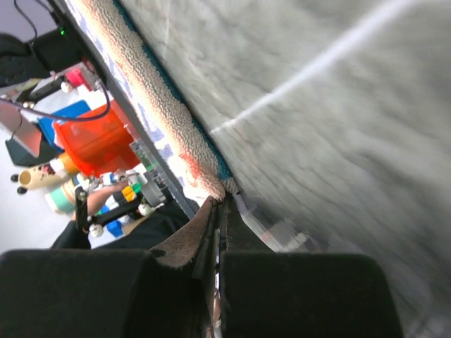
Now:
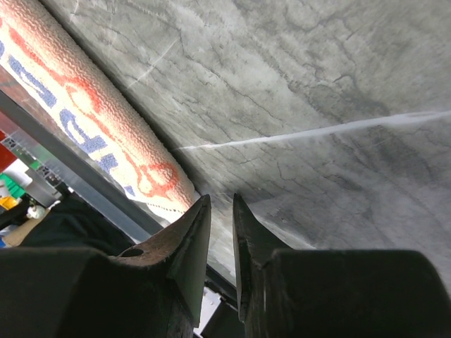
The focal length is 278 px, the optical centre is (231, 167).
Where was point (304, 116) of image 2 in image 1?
[298, 35]
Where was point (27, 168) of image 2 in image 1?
[145, 170]
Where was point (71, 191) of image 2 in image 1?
[173, 197]
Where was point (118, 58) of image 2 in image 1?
[150, 22]
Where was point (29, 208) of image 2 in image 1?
[140, 205]
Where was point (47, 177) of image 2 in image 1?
[155, 179]
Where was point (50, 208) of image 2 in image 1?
[155, 208]
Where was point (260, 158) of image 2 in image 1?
[272, 135]
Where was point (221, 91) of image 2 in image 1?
[216, 29]
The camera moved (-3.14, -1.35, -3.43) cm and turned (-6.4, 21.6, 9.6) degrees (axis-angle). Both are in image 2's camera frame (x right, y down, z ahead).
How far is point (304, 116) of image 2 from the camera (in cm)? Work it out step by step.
Same point in image 1: (298, 35)
Lens distortion: small
Without the rotation = (298, 35) rotated by (6.4, -21.6, -9.6) degrees = (166, -6)
Shift in x = 166 - 304 = -138 px
Pixels from centre = 166 - 231 = -65 px
Depth = (focal length * move right - pixels from centre * move ahead) / shift = (278 * (-3.14) - (-65) * (-3.43)) / (-138) = (-872.92 - 222.95) / (-138) = -1095.87 / (-138) = 7.9 cm
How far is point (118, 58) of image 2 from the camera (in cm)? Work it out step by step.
Same point in image 1: (150, 22)
Lens distortion: small
Without the rotation = (150, 22) rotated by (6.4, -21.6, -9.6) degrees = (-35, -32)
Shift in x = -35 - 118 = -153 px
Pixels from centre = -35 - 231 = -266 px
Depth = (focal length * move right - pixels from centre * move ahead) / shift = (278 * (-3.14) - (-266) * (-3.43)) / (-153) = (-872.92 - 912.38) / (-153) = -1785.3 / (-153) = 11.7 cm
